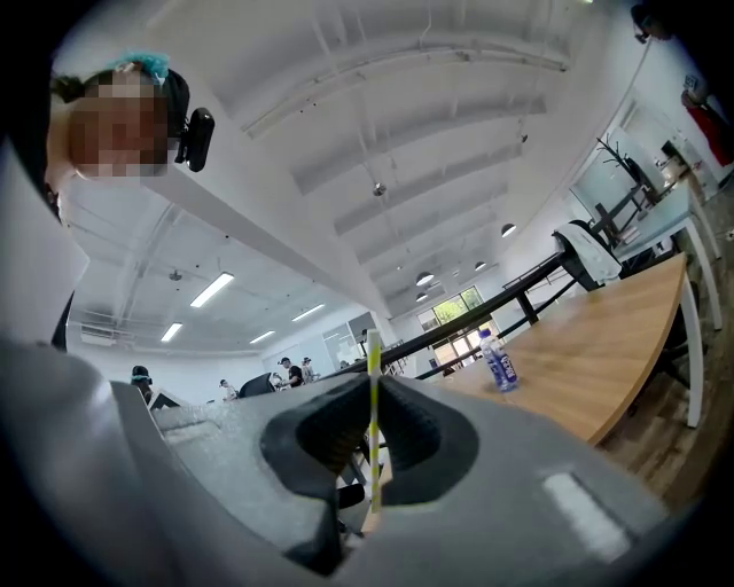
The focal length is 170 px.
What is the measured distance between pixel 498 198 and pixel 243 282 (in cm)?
807.5

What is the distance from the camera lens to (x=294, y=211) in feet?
6.635

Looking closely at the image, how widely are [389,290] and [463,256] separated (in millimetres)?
3569

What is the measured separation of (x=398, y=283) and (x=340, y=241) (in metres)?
3.843

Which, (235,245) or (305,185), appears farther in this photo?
(235,245)

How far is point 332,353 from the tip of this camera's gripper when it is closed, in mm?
6002

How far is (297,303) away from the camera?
226.41 inches

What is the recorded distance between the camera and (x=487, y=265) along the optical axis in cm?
659.1

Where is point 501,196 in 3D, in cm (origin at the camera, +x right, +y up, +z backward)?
(450.1, 321.6, -467.8)

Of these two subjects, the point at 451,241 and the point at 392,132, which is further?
the point at 451,241

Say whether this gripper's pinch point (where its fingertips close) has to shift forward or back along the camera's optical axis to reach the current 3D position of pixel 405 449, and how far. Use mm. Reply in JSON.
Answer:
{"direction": "back", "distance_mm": 39}

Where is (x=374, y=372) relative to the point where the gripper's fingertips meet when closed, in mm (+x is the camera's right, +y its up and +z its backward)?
(10, 3, 6)

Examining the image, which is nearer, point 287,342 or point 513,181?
point 513,181

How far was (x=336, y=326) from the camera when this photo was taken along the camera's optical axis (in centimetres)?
593.9

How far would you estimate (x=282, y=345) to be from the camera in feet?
19.605

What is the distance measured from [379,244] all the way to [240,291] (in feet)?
13.242

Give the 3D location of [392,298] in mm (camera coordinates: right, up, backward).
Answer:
(959, -352, -7318)

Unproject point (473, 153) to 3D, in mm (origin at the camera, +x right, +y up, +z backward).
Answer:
(2405, 3219, -3076)

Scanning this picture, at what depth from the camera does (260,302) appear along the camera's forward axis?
471.4 centimetres

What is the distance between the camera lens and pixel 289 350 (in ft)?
19.166

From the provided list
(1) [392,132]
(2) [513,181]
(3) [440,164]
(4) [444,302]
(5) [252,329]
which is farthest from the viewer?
(4) [444,302]

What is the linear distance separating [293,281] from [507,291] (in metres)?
4.760

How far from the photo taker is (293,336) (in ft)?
19.958

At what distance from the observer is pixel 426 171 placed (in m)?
3.299

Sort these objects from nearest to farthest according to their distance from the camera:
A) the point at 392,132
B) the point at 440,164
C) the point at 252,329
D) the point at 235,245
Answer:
1. the point at 392,132
2. the point at 235,245
3. the point at 440,164
4. the point at 252,329

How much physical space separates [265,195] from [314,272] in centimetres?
104.7

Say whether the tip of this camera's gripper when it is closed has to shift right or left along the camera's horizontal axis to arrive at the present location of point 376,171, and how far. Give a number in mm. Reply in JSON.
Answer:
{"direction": "right", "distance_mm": 129}
